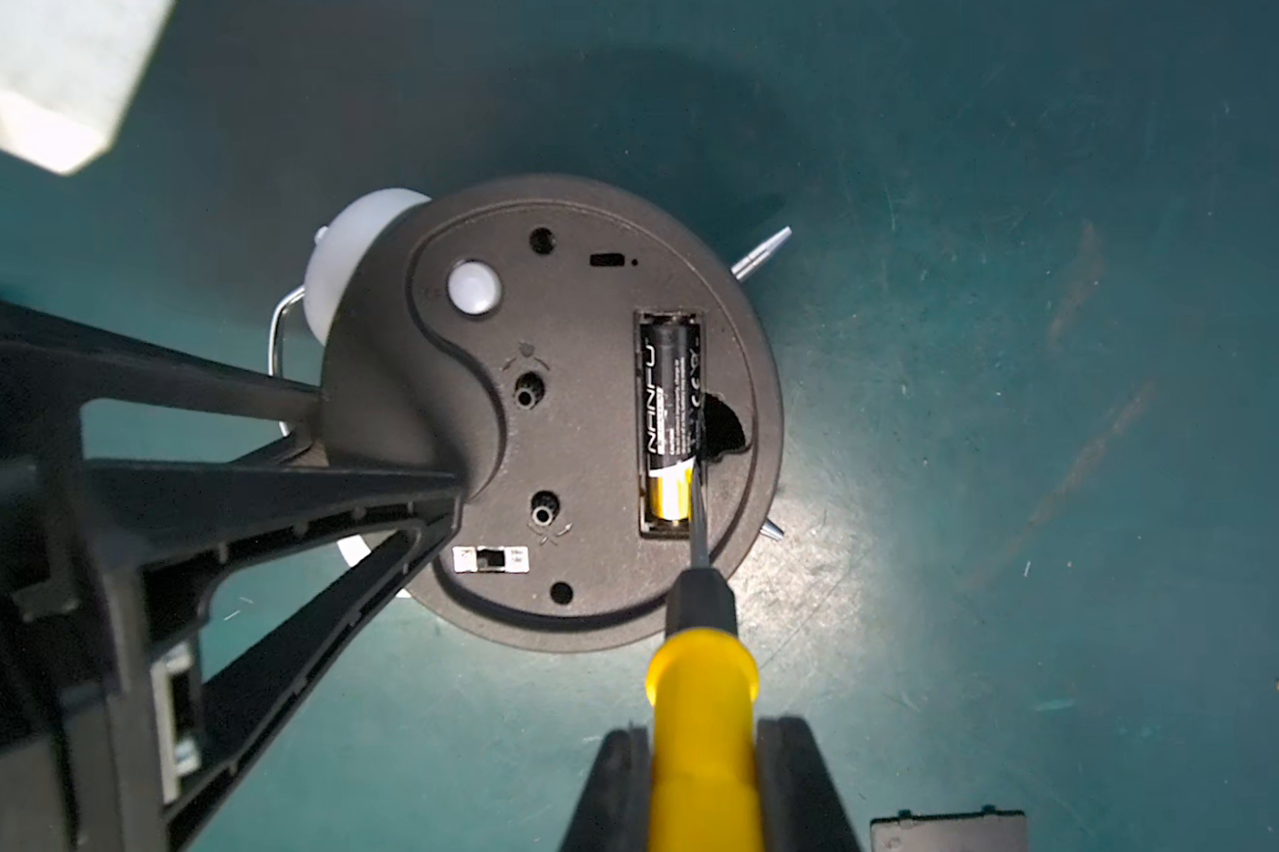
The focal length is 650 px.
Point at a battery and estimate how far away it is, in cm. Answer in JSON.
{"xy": [671, 331], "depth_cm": 15.8}
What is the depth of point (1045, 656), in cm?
22.8
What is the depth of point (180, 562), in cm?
10.5
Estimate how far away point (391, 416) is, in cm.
16.3
